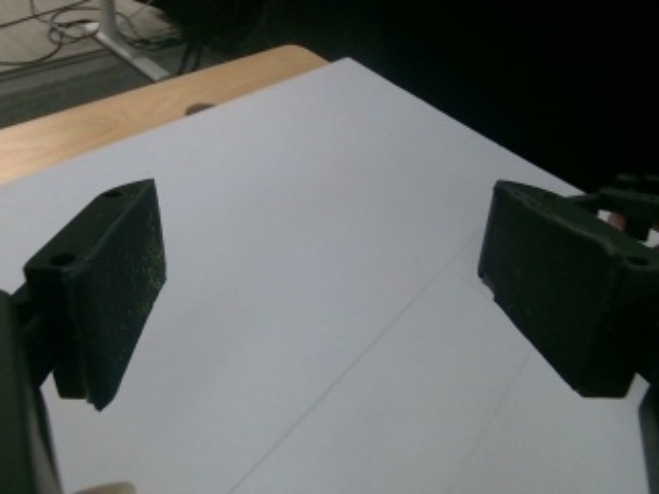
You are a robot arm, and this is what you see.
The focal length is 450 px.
(1) The point at (279, 420) — depth? Reply in plain English.
Solution: The point at (279, 420) sits about 273 millimeters away.
(2) Work out how far the point at (97, 303) is from the camera's viewpoint. Reply in plain English.
Solution: Close to 74 millimeters.
(3) How far away from the viewer does the point at (583, 252) sit? Reply in plain English.
Solution: Close to 83 millimeters.
(4) How much farther away does the point at (106, 114) sit than the point at (515, 334)? Reply in plain English.
Solution: Just about 102 millimeters.
